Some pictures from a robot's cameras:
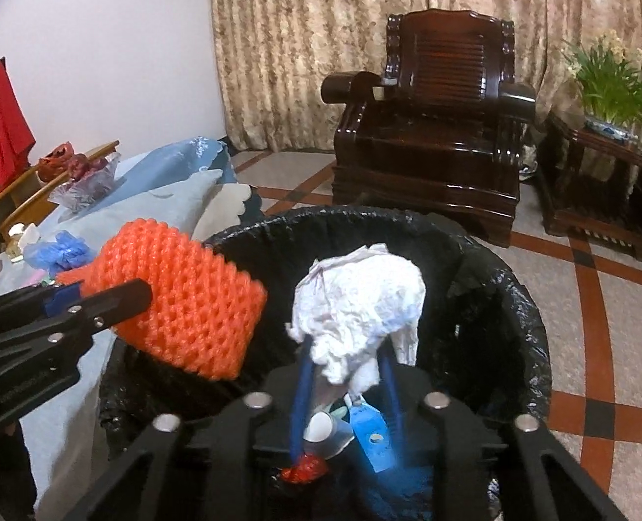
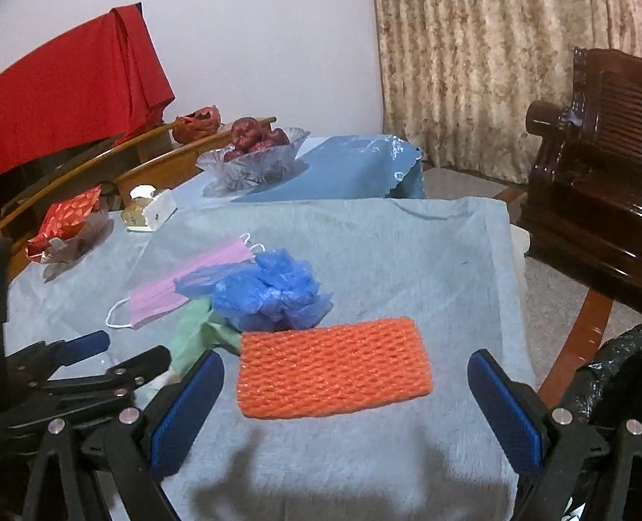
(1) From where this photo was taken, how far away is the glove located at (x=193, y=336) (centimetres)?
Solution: ~22.2 cm
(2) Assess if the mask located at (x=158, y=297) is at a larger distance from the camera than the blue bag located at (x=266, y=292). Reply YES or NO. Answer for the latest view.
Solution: YES
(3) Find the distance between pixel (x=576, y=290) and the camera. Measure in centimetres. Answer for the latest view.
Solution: ~79.6 cm
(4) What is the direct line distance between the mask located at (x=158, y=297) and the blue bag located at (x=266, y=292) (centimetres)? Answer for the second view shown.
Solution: ~19.3 cm
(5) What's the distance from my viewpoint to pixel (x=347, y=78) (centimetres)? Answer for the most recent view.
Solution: ~196.0 cm
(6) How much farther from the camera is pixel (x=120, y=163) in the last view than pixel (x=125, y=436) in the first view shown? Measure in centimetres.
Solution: 98.3 cm
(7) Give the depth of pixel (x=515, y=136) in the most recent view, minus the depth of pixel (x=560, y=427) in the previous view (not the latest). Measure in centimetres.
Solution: 105.0 cm
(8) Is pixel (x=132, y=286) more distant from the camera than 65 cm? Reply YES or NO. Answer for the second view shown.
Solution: NO
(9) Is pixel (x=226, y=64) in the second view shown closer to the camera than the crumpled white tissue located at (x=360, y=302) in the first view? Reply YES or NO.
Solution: NO
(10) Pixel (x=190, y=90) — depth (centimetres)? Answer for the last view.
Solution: ~141.9 cm
